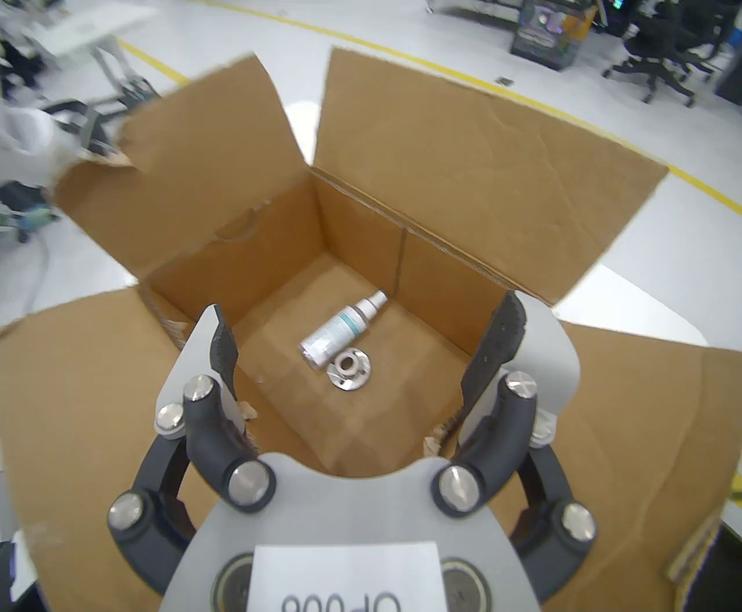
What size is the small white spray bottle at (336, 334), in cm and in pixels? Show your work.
True size: about 13.7 cm
Endpoints: (306, 359), (385, 295)
Size in pixels = sqrt((385 - 306)^2 + (359 - 295)^2) = 102 px
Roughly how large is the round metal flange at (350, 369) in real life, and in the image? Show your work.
True size: about 5.5 cm
Endpoints: (335, 385), (366, 354)
Size in pixels = sqrt((366 - 335)^2 + (385 - 354)^2) = 44 px
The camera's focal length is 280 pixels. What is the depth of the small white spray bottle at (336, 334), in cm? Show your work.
Distance from the camera = focal length * true size / size in pixels = 280 * 13.7 / 102 = 37.6 cm
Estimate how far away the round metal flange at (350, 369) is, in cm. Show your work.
Distance from the camera = focal length * true size / size in pixels = 280 * 5.5 / 44 = 35.0 cm
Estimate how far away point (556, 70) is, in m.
1.977
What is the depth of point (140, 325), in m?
0.232
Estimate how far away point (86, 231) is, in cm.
23.0
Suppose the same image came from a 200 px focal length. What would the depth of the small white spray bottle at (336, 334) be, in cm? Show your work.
Distance from the camera = focal length * true size / size in pixels = 200 * 13.7 / 102 = 26.9 cm
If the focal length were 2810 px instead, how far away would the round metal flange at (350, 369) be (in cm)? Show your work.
Distance from the camera = focal length * true size / size in pixels = 2810 * 5.5 / 44 = 351.2 cm
